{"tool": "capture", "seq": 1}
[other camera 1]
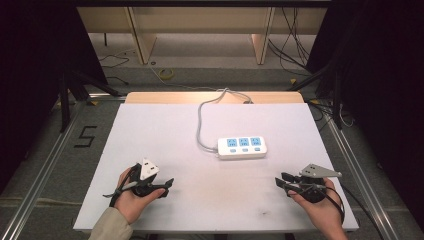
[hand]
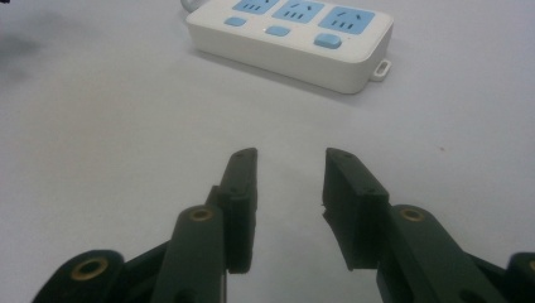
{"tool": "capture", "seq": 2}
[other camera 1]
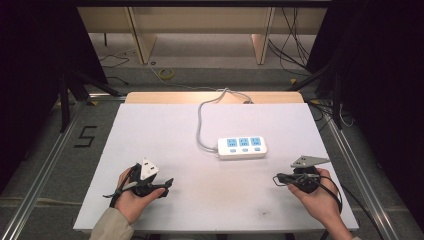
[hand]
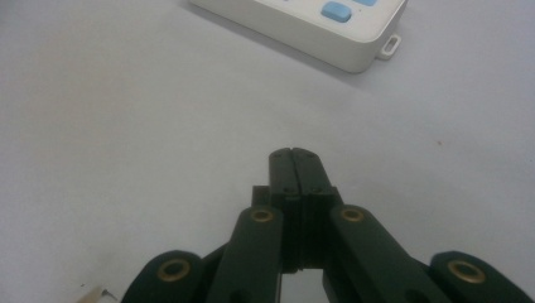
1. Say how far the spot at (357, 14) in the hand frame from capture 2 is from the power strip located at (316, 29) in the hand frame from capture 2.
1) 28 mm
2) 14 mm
1
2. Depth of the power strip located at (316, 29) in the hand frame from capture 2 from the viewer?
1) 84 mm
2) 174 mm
2
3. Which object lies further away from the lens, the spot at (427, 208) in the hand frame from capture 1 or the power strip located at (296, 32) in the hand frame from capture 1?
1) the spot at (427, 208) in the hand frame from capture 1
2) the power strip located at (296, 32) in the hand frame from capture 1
2
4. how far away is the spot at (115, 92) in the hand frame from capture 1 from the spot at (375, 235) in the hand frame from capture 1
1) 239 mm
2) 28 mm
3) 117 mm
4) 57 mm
1
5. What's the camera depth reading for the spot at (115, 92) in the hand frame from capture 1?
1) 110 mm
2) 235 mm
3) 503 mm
2
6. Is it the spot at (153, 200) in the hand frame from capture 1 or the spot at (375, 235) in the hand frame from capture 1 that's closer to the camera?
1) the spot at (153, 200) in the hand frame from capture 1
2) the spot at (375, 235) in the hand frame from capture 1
2
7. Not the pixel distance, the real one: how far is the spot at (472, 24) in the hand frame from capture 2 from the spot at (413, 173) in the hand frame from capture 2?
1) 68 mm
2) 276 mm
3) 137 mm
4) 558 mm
3
